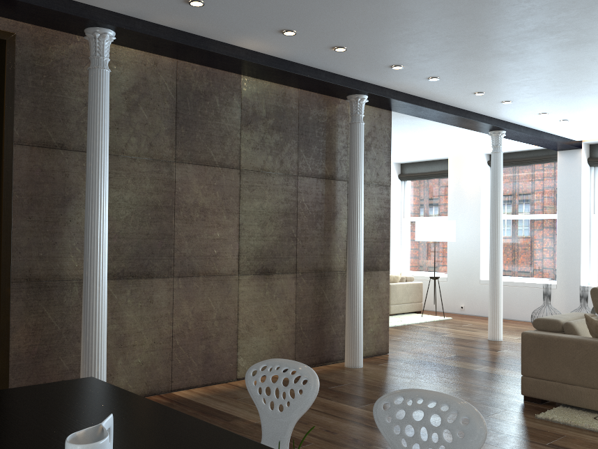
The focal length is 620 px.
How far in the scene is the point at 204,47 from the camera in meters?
5.08

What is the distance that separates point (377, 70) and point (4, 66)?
3.34 meters

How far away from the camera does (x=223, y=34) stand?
5.01m

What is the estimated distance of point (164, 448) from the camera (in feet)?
5.76

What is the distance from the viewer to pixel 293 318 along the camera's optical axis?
20.7 ft

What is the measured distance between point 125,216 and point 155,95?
3.50 feet

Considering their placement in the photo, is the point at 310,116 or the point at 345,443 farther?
the point at 310,116

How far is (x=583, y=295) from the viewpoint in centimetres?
958

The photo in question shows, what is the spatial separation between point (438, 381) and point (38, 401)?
4.48 meters

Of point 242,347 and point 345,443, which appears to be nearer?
point 345,443

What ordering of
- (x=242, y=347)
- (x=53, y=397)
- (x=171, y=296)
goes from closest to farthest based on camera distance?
1. (x=53, y=397)
2. (x=171, y=296)
3. (x=242, y=347)

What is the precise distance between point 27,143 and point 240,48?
194 cm

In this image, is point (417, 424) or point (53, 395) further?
point (53, 395)

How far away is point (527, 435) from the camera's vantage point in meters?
4.35

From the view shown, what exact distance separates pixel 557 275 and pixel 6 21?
907 centimetres

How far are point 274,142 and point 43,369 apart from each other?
299 centimetres

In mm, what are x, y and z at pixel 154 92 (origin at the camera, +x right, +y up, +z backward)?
(-1231, 1124, -5233)

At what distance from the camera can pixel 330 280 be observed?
6.70 metres

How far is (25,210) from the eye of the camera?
14.7 feet

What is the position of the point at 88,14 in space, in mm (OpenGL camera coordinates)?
(-1506, 1496, -4384)

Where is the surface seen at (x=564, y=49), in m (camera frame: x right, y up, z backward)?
(2.26, 1.49, -5.37)

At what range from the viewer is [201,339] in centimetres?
554

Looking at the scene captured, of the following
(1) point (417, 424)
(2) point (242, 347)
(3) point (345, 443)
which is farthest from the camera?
(2) point (242, 347)
